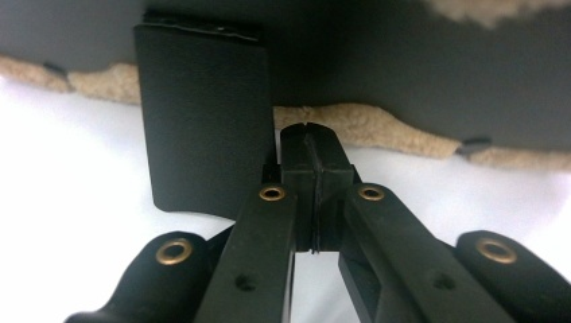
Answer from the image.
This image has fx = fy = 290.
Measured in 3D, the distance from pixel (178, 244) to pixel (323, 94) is 8.7 centimetres.
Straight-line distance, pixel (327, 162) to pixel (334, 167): 0.4 centimetres.
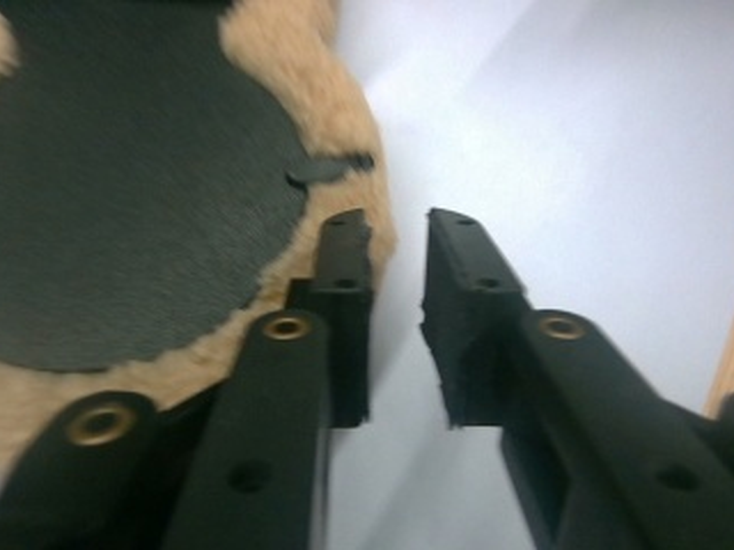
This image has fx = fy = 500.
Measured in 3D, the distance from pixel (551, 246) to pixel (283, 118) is 8.9 centimetres.
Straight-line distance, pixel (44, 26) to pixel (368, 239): 11.1 centimetres.
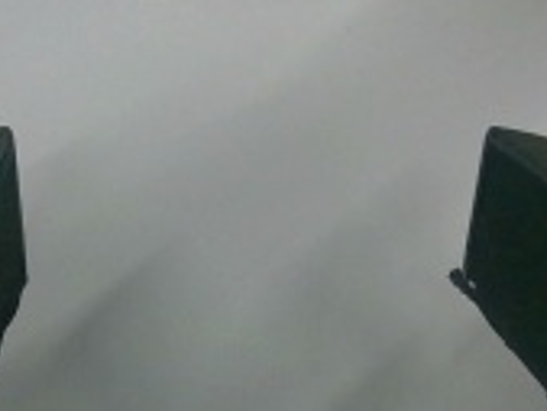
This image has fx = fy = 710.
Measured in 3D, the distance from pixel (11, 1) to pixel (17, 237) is 6.9 centimetres.
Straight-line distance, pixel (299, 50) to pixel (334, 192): 3.4 centimetres.
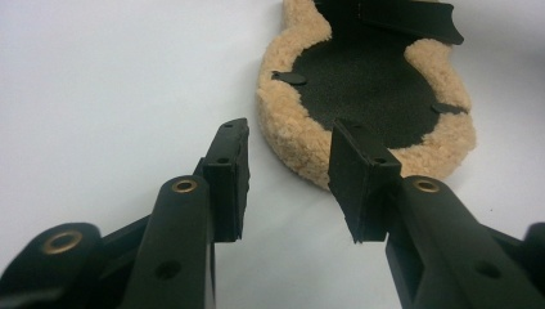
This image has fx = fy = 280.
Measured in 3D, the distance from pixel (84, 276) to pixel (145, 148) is 11.1 centimetres.
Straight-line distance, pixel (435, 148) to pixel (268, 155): 9.1 centimetres.
